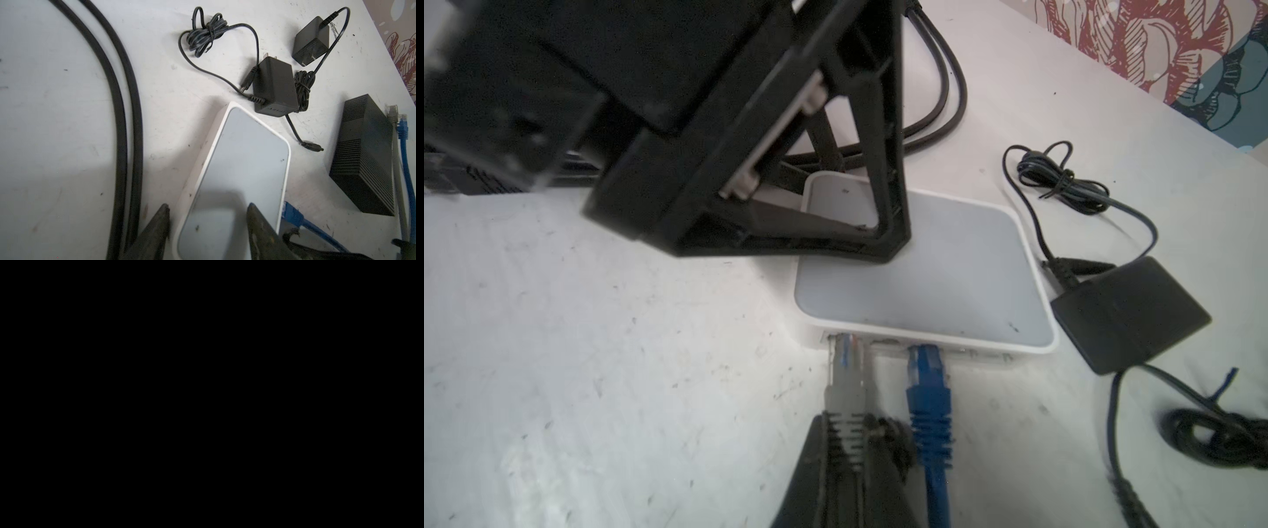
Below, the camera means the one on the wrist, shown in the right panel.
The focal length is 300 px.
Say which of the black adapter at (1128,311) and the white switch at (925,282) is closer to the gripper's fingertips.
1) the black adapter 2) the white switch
2) the white switch
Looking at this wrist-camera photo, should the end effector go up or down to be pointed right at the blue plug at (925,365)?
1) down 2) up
2) up
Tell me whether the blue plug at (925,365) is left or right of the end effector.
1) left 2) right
2) right
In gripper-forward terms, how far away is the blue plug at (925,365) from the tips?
1.2 centimeters.
